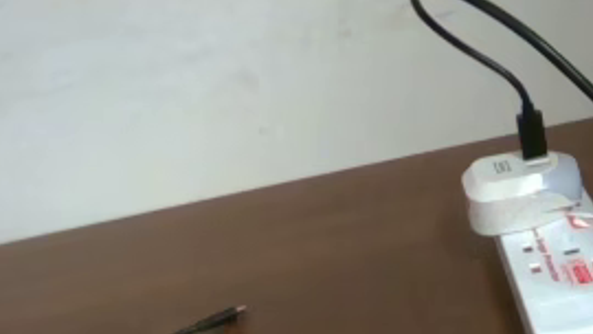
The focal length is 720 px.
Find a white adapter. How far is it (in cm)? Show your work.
Pixel: (523, 192)
Endpoints: (468, 201), (580, 178)
Apparent size = √((580 − 468)² + (201 − 178)²) = 114 px
Physical size ≈ 6.9 cm
Distance from the camera = focal length × physical size / apparent size = 720 × 6.9 / 114 = 43.6 cm
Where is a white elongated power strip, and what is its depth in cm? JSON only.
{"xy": [587, 304], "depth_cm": 35.4}
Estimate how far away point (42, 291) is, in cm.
54.7
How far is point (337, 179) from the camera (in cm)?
61.4
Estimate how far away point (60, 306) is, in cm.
52.0
